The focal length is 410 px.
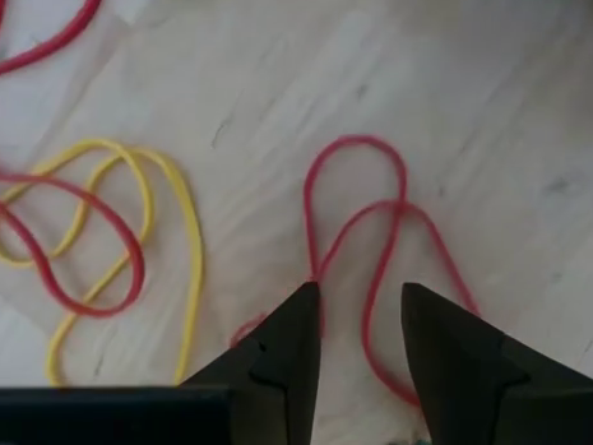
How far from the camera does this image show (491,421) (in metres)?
0.059

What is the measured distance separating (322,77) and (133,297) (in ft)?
0.283

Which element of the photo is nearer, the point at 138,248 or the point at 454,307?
the point at 454,307

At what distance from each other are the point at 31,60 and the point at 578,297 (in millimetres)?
175

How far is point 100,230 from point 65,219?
0.037ft

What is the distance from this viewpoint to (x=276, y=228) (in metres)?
0.123

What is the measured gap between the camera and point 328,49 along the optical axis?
0.116 m

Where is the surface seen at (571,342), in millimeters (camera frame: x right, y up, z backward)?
(81, -35, -115)

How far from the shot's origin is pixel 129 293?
5.01 inches

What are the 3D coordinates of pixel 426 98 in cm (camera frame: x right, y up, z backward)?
(3.6, 3.5, -11.4)

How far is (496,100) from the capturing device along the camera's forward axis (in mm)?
111

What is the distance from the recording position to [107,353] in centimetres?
13.4

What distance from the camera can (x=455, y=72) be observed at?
0.112 m

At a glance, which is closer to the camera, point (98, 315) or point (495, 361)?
point (495, 361)

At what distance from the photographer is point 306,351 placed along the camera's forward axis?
77mm

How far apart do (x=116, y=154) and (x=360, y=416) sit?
0.355 feet

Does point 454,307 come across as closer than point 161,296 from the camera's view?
Yes
